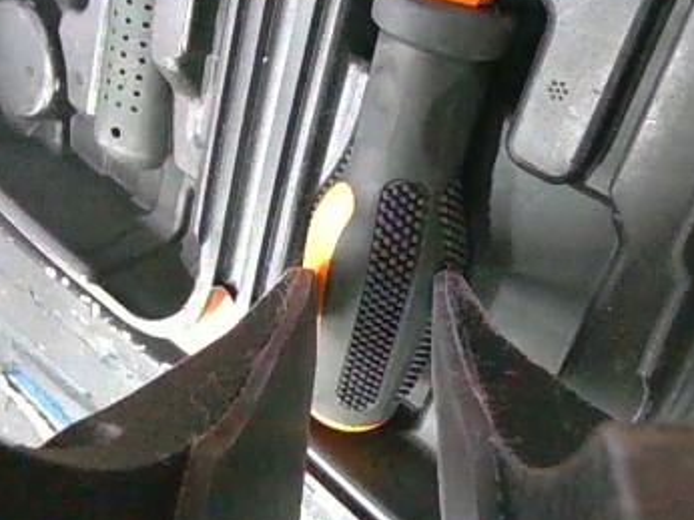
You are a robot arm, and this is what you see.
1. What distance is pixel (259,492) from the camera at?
Somewhere near 9.1 centimetres.
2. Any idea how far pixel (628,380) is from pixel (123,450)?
Estimated: 9.1 centimetres.
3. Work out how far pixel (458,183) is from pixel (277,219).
It comes to 4.4 centimetres.
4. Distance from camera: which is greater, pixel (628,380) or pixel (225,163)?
Farther: pixel (225,163)
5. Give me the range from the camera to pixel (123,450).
That's 7.1 centimetres.
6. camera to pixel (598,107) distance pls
Roughly 11.8 centimetres.
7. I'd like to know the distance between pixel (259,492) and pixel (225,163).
9.1 centimetres or so.
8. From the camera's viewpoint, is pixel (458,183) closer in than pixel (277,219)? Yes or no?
yes
